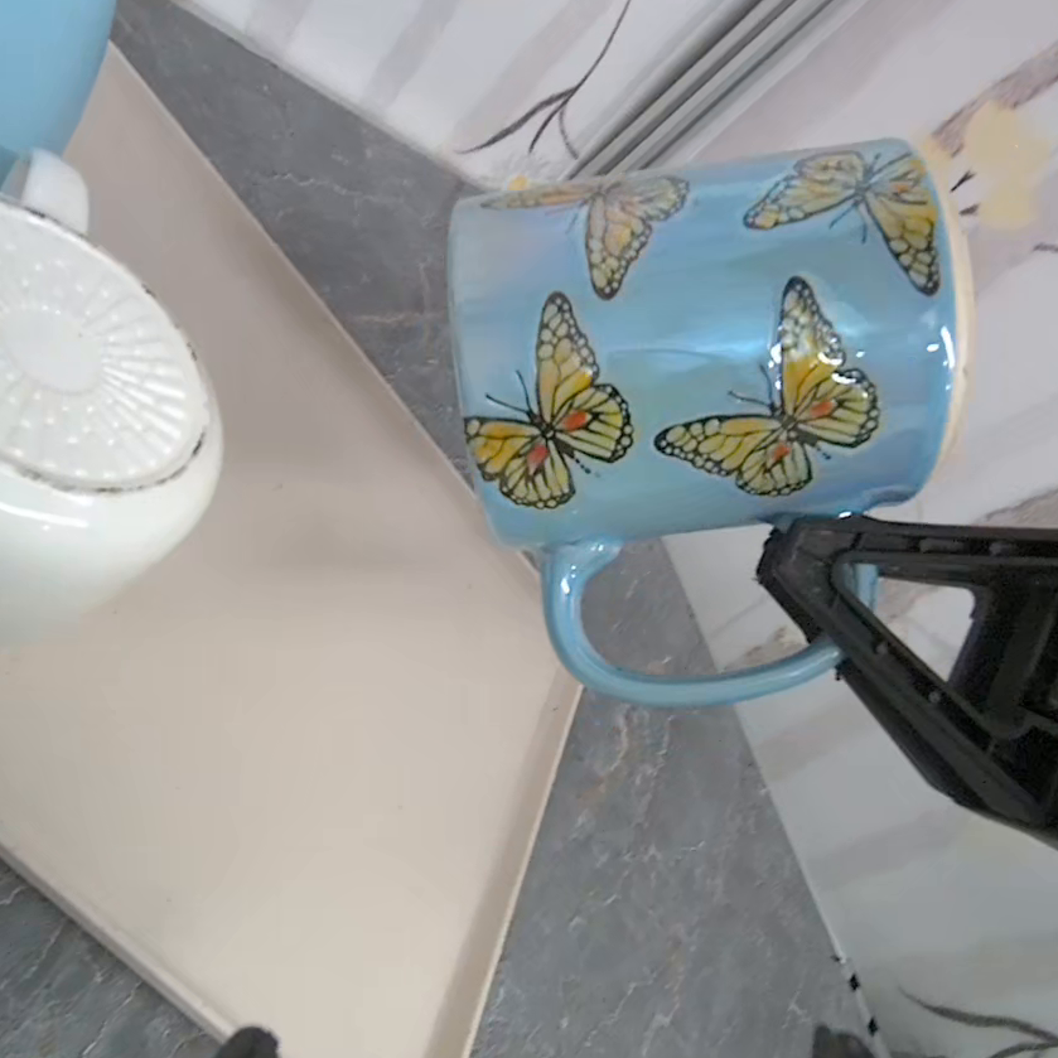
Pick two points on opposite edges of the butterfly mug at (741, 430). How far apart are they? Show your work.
Real size: about 10.6 cm
Endpoints: (470, 465), (958, 403)
Size in the image = sqrt((958 - 470)^2 + (465 - 403)^2) = 492 px
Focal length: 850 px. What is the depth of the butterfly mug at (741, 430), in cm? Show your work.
Distance = focal length * real size / size in the image = 850 * 10.6 / 492 = 18.3 cm
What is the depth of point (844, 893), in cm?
67.4
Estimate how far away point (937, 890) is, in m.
0.64
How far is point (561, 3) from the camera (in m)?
0.60
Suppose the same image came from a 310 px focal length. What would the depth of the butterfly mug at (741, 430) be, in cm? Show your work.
Distance = focal length * real size / size in the image = 310 * 10.6 / 492 = 6.7 cm
